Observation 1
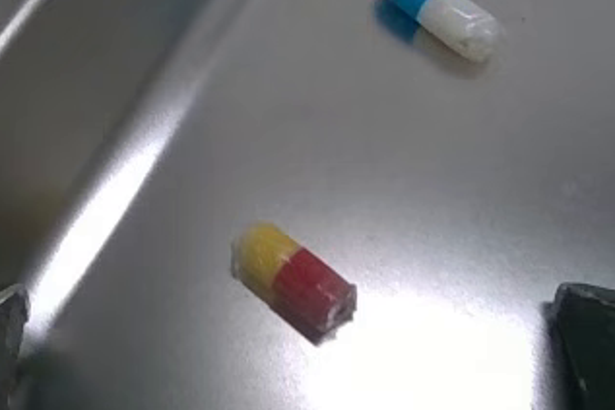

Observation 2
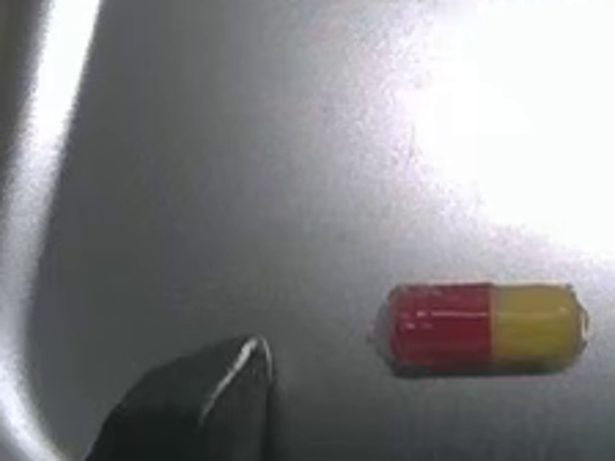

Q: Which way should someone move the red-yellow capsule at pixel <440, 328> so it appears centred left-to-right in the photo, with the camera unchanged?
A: left
